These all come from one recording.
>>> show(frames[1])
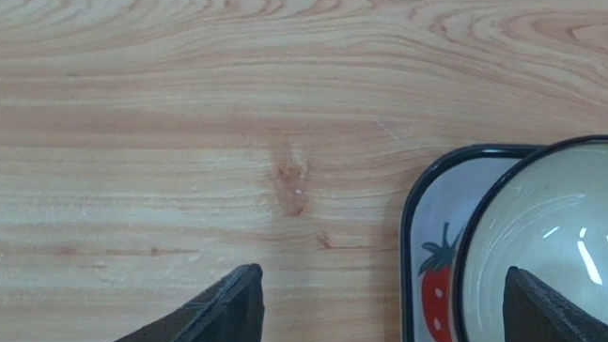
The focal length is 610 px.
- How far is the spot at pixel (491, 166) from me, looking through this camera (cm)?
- About 28.3 centimetres
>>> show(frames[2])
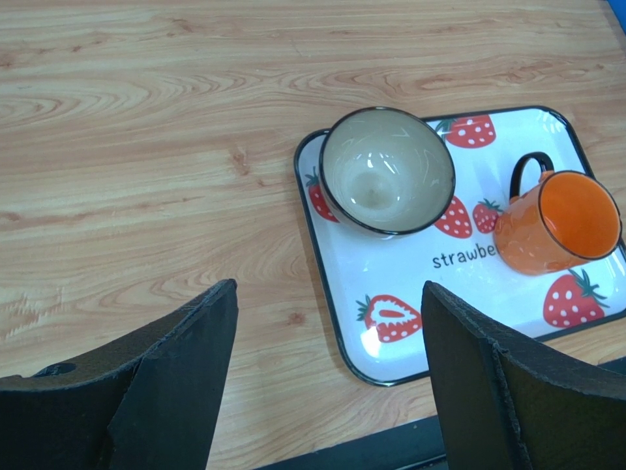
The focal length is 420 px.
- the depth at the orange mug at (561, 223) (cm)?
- About 43.9 centimetres
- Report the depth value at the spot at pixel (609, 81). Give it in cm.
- About 56.9 centimetres
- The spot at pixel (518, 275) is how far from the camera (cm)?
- About 44.8 centimetres
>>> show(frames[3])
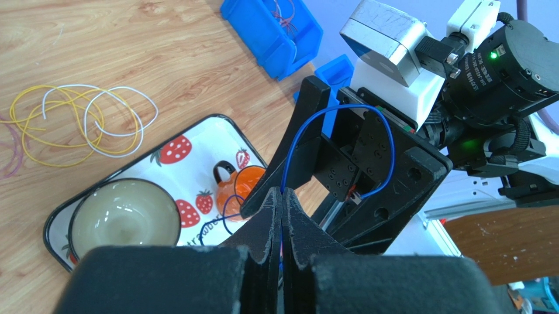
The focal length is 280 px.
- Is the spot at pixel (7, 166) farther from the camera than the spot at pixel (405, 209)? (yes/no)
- Yes
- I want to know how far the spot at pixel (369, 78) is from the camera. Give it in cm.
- About 18.8 centimetres
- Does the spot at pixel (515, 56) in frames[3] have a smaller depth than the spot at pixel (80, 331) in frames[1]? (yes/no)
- Yes
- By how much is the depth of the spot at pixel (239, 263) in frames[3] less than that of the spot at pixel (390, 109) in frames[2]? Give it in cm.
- 37.4 centimetres
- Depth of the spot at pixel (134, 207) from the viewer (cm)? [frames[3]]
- About 41.1 centimetres
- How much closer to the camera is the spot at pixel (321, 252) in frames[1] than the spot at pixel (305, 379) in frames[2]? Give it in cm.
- 9.9 centimetres
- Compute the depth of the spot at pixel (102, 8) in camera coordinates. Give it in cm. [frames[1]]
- About 31.9 centimetres
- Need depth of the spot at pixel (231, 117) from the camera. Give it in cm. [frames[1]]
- About 30.3 centimetres
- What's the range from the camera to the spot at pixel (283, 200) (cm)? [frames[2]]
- About 43.6 centimetres
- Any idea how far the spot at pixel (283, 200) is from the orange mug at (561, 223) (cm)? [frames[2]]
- About 29.5 centimetres
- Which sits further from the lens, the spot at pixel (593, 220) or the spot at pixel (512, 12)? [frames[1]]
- The spot at pixel (512, 12)
